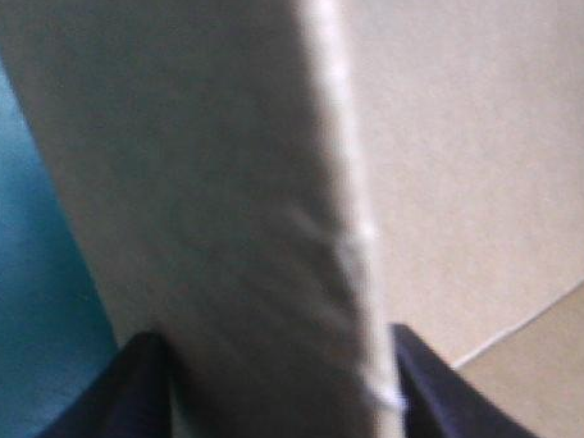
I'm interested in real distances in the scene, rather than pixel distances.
spatial distance the spot at pixel (439, 391) to the spot at pixel (16, 341): 196 mm
the spot at pixel (333, 342) range from camera: 75 mm
the spot at pixel (13, 288) depth estimate: 241 mm
distance from camera to the spot at pixel (16, 341): 240 mm
the spot at pixel (439, 391) depth value: 92 mm
depth of the spot at pixel (347, 414): 79 mm
nearer the camera, the spot at pixel (85, 411) or the spot at pixel (211, 36): The spot at pixel (211, 36)
